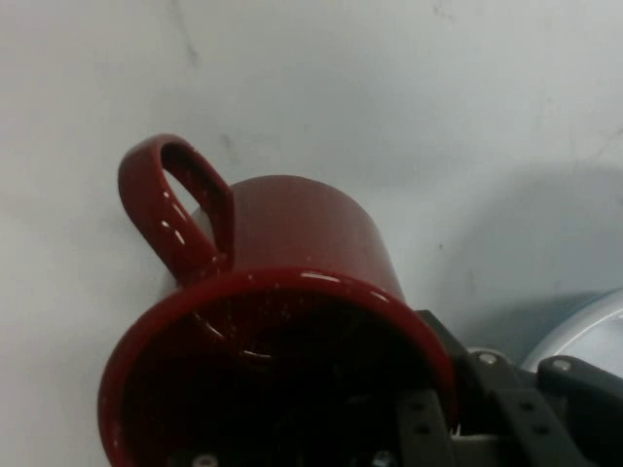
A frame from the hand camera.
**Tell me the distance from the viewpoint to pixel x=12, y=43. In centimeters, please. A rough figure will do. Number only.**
28

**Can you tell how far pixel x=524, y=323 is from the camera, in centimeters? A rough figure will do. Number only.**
28

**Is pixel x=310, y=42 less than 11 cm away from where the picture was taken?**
No.

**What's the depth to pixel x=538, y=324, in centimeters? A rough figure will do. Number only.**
28

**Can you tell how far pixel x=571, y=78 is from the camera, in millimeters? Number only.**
258

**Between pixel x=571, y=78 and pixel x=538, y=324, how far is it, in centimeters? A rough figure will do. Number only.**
11

